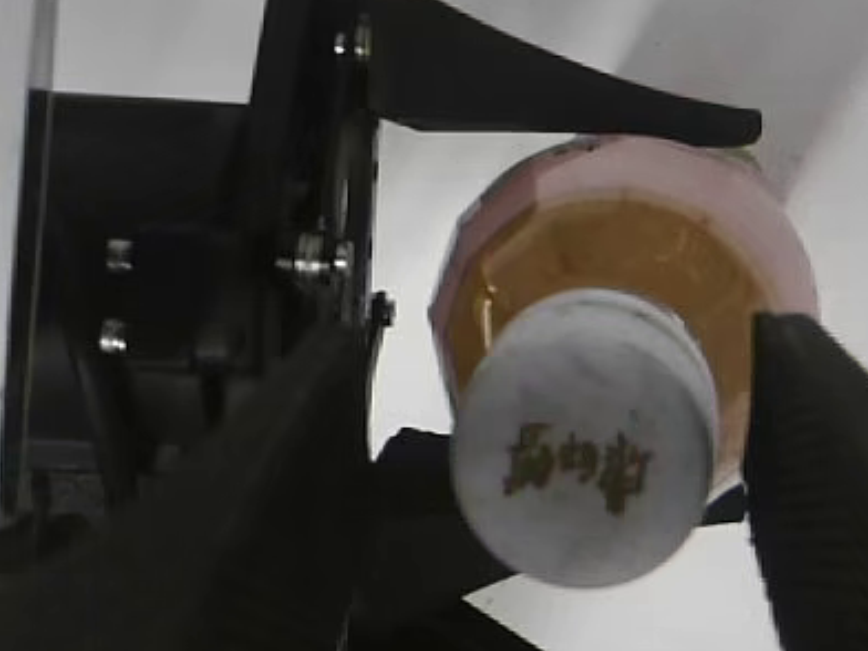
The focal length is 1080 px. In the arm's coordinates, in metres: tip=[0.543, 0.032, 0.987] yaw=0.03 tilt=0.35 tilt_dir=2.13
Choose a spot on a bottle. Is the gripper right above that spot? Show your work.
Bottle: pixel (612, 271)
Spot straight below the gripper: (558, 403)
Gap right in the image ≈ 0.002 m
Gap up in the image ≈ 0.007 m
Image right, in the arm's axes = (cos(yaw), sin(yaw)) = (cos(0.03), sin(0.03)) = (1.000, 0.030)
Image up, in the arm's axes = (-sin(yaw), cos(yaw)) = (-0.030, 1.000)
Move = gap right × image right + gap up × image up = 0.002 × (1.000, 0.030) + 0.007 × (-0.030, 1.000) = (0.002, 0.007) m
Target = tip + move = (0.543, 0.032) + (0.002, 0.007) = (0.545, 0.039) m
Length of the move = √(0.002² + 0.007²) = 0.007 m
Lined up (within 0.02 m)? 0.007 < 0.02, so yes
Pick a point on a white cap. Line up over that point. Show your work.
White cap: pixel (587, 415)
Spot straight below the gripper: (558, 403)
Gap right in the image ≈ 0.004 m
Gap up in the image ≈ 0.000 m
Image right, in the arm's axes = (cos(yaw), sin(yaw)) = (cos(0.03), sin(0.03)) = (1.000, 0.030)
Image up, in the arm's axes = (-sin(yaw), cos(yaw)) = (-0.030, 1.000)
Move = gap right × image right + gap up × image up = 0.004 × (1.000, 0.030) + 0.000 × (-0.030, 1.000) = (0.004, 0.000) m
Target = tip + move = (0.543, 0.032) + (0.004, 0.000) = (0.547, 0.032) m
Length of the move = √(0.004² + 0.000²) = 0.004 m
Lined up already (within 0.02 m)? 0.004 < 0.02, so yes
